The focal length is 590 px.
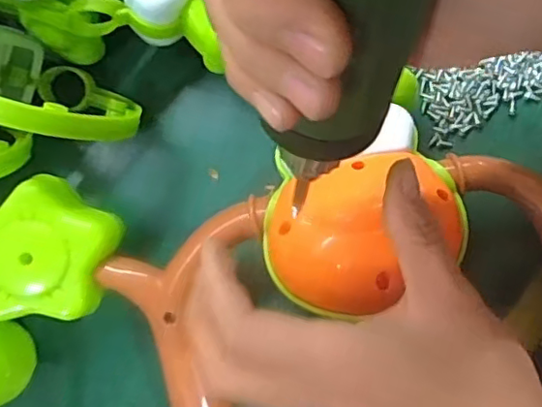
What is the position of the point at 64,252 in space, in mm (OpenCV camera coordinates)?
(-94, 22, 297)

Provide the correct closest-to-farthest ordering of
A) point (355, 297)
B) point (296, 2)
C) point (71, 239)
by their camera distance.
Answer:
point (296, 2) → point (355, 297) → point (71, 239)

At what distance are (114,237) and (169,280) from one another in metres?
0.034

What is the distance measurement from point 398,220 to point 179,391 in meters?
0.146

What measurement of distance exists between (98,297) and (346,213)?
136 mm

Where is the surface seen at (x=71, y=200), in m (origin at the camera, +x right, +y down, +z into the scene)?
(-0.093, -0.003, 0.300)

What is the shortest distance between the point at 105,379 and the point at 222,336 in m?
0.131

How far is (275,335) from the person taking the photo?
225 millimetres

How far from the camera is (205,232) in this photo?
299 mm

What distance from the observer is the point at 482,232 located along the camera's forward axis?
1.091 ft

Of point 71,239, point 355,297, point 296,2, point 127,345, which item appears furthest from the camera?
point 127,345

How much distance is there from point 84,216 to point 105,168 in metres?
0.071

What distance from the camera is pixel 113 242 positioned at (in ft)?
1.001

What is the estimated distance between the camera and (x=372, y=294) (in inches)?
10.10

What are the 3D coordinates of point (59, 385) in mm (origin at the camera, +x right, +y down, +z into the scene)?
(-109, 94, 343)

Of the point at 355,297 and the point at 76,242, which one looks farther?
the point at 76,242

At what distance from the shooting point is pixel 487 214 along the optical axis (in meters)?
0.333

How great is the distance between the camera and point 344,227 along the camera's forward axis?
0.254m

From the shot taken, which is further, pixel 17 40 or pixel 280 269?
pixel 17 40

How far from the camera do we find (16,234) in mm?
294

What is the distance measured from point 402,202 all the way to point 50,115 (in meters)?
0.157

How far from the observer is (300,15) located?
12.2 centimetres
